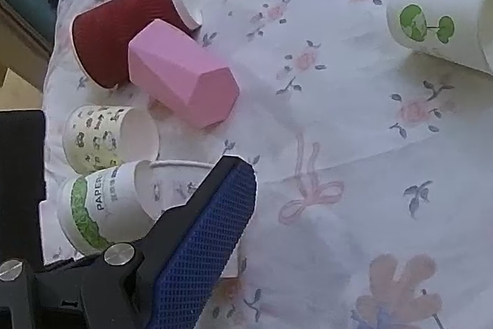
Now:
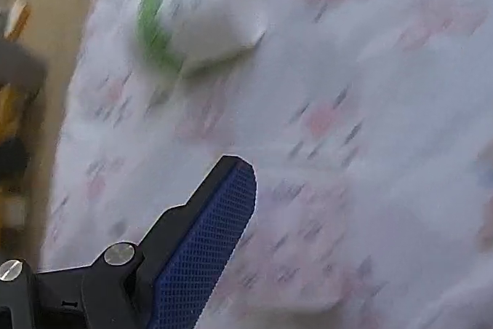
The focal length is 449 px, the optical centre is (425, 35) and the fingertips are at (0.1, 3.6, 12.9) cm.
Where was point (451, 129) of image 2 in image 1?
[330, 287]
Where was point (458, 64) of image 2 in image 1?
[330, 230]
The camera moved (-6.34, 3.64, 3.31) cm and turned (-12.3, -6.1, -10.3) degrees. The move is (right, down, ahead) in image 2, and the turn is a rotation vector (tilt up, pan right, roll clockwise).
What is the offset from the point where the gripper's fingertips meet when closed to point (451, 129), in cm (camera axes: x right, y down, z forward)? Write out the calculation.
Same point in image 1: (330, 287)
Lens distortion: too large to triangulate
Depth ≈ 22.6 cm
Right of the camera = (x - centre x) × depth / focal length = (451 - 425) × 22.6 / 449 = 1.3 cm
Down from the camera = (y - centre y) × depth / focal length = (129 - 35) × 22.6 / 449 = 4.7 cm
Offset = (right, down, depth) - fingertips = (1.3, 4.7, 22.6) - (0.1, 3.6, 12.9) = (1.2, 1.1, 9.7) cm
Between the fingers? no
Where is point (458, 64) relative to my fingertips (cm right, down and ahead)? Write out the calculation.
Same point in image 1: (330, 230)
Lens distortion: too large to triangulate
Depth ≈ 24.3 cm
Right of the camera = (x - centre x) × depth / focal length = (458 - 425) × 24.3 / 449 = 1.8 cm
Down from the camera = (y - centre y) × depth / focal length = (64 - 35) × 24.3 / 449 = 1.6 cm
Offset = (right, down, depth) - fingertips = (1.8, 1.6, 24.3) - (0.1, 3.6, 12.9) = (1.7, -2.0, 11.4) cm
Between the fingers? no
